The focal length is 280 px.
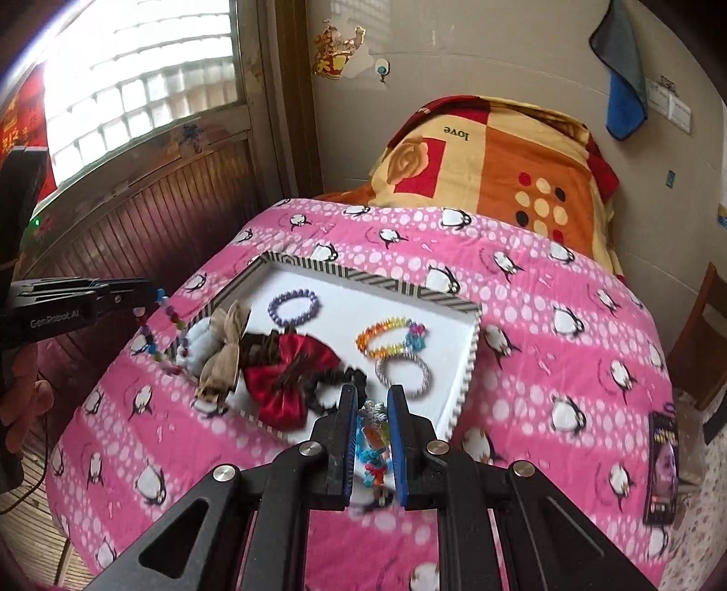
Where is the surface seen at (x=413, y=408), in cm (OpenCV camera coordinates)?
(4.7, 8.5, 26.5)

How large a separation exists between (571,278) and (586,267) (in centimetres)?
5.4

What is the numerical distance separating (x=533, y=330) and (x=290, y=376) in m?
0.301

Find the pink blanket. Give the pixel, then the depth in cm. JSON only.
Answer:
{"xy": [568, 364], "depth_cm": 27.9}

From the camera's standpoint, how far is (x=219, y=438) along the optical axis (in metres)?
0.245

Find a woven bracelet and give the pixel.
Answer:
[374,448]

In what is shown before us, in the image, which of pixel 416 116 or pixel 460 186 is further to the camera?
pixel 416 116

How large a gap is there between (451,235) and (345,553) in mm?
444

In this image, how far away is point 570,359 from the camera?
282 millimetres

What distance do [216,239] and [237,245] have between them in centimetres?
20.0

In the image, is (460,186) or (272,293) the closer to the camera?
(272,293)

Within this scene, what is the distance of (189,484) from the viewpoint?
20.6 centimetres

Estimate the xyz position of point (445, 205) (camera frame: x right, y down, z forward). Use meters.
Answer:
(0.142, -0.208, 0.458)

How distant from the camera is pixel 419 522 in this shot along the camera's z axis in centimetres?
19.0

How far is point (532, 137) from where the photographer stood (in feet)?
1.368

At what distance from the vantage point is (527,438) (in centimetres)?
23.3

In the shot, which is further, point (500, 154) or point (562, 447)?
point (500, 154)

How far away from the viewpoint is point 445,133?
1.570 ft

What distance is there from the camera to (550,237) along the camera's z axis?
1.325 feet
